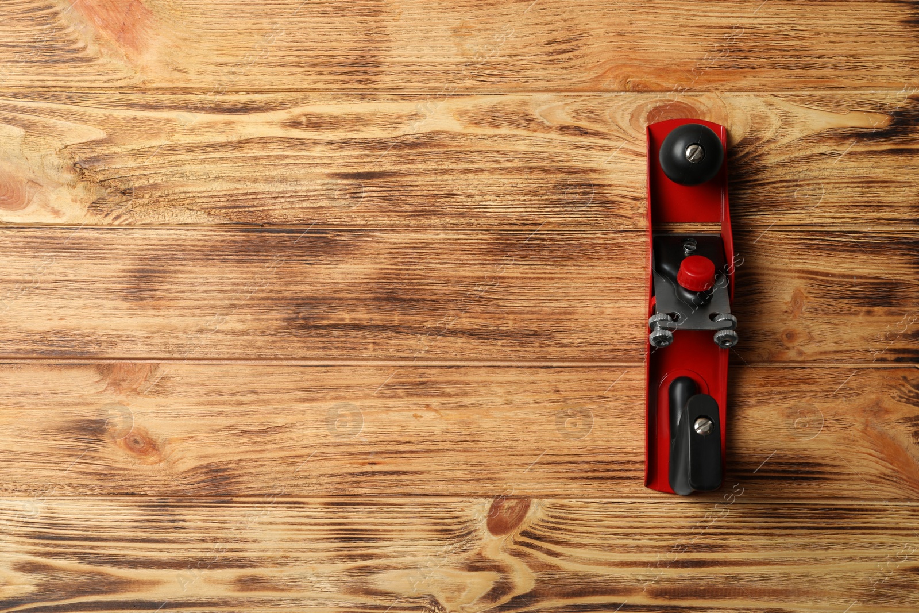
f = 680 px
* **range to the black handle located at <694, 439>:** 40.3 cm.
